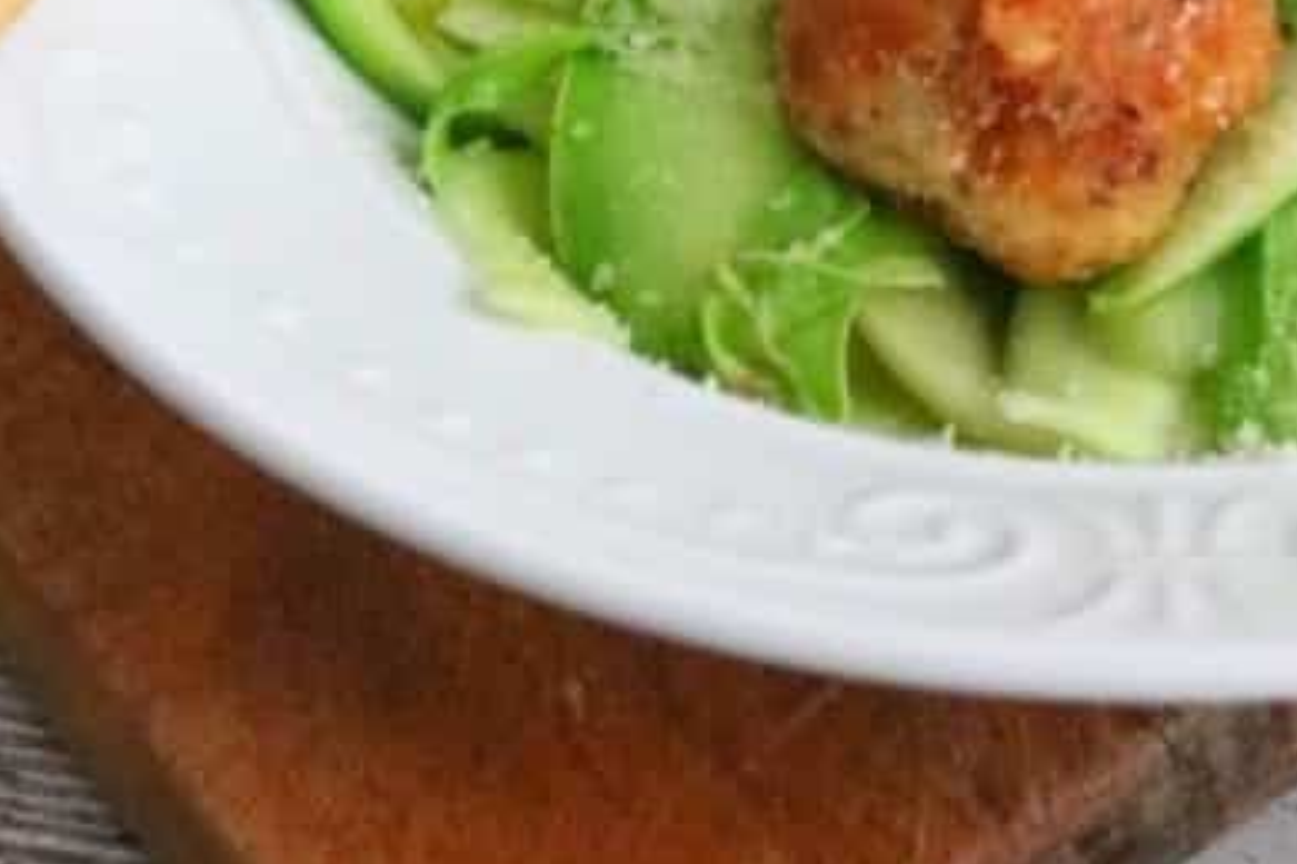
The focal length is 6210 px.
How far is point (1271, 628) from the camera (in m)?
0.588
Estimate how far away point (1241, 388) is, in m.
0.634
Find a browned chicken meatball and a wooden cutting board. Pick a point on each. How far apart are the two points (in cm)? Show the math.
Browned chicken meatball: at (1028, 31), depth ≈ 62.4 cm
Wooden cutting board: at (138, 572), depth ≈ 65.3 cm
Gap across the image ≈ 11.0 cm
Depth gap = 65.3 - 62.4 = 2.9 cm
Total distance = √(gap across the image² + depth gap²) = √(11.0² + 2.9²) = 11.4 cm
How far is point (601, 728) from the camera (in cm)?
64.0
